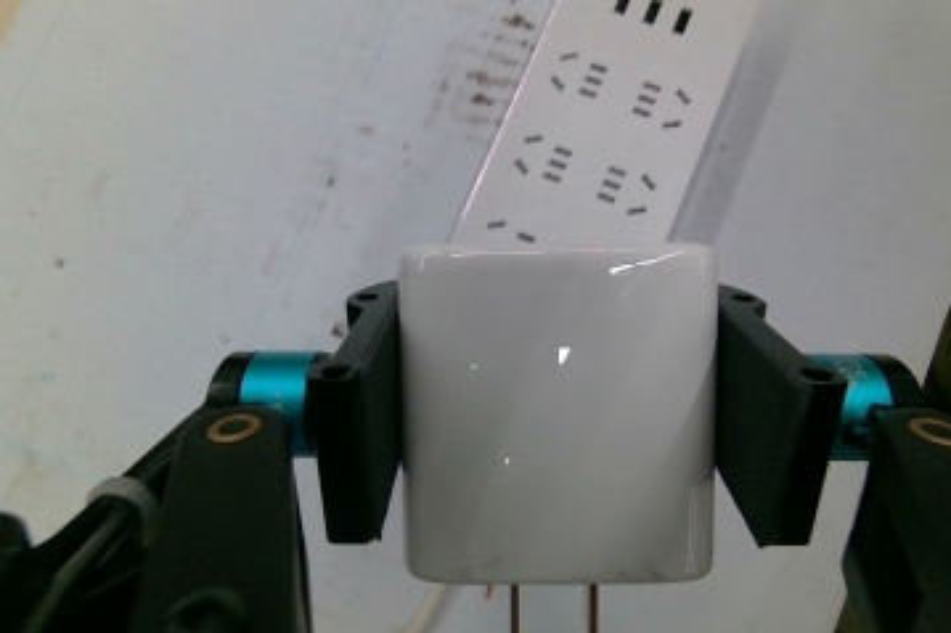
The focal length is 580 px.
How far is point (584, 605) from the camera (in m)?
0.26
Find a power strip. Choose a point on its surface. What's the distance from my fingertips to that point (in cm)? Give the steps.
Where the fingertips would meet: pixel (547, 355), depth ≈ 11.4 cm
Power strip: pixel (594, 160), depth ≈ 25.1 cm
Ahead = object depth - fingertip depth = 25.1 - 11.4 = 13.7 cm
Right of the fingertips ≈ 3.2 cm
Down from the fingertips ≈ -7.6 cm
Distance = sqrt(ahead^2 + right^2 + down^2) = sqrt(13.7^2 + 3.2^2 + (-7.6)^2) = 16.0 cm
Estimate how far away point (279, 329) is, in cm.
28.3
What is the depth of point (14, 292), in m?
0.30
